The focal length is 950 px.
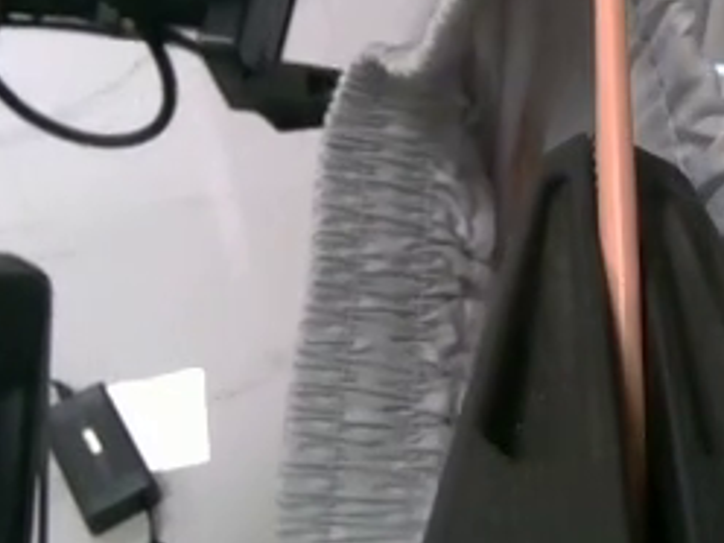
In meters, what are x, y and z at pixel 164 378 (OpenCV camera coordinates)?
(-0.280, 0.153, 1.471)

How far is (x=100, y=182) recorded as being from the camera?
5.757 feet

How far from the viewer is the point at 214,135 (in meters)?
1.823

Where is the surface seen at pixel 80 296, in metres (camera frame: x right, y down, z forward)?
(-0.432, 0.034, 1.584)

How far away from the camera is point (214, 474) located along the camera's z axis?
1364 millimetres

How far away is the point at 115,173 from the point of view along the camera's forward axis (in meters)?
1.771

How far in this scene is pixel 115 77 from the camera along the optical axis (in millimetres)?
1945

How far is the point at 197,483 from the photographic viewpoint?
1.355 m

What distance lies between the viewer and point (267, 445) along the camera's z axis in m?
1.384

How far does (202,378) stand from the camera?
4.809ft

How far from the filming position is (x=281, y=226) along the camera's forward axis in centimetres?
166.0
